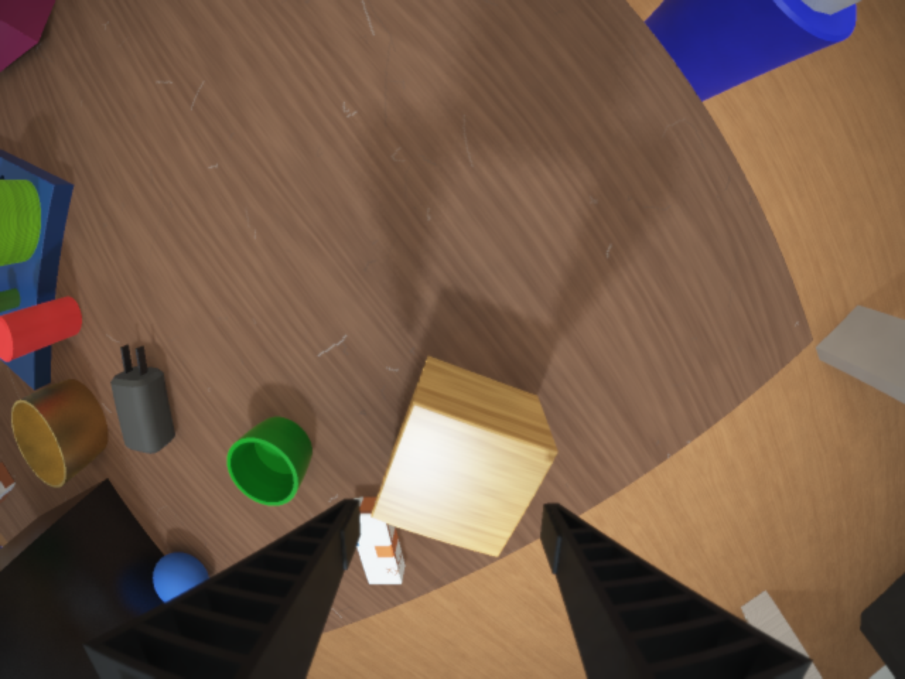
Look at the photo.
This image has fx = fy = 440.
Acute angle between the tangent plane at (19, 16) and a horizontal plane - 90°
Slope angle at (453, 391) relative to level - 90°
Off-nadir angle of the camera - 15°
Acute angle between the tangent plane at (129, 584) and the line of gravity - 0°
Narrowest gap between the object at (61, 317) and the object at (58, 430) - 0.031 m
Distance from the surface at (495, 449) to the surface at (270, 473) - 0.136 m
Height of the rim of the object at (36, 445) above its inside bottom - 0.041 m
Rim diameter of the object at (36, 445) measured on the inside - 0.059 m
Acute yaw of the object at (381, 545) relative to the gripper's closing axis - 82°
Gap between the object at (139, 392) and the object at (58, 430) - 0.039 m
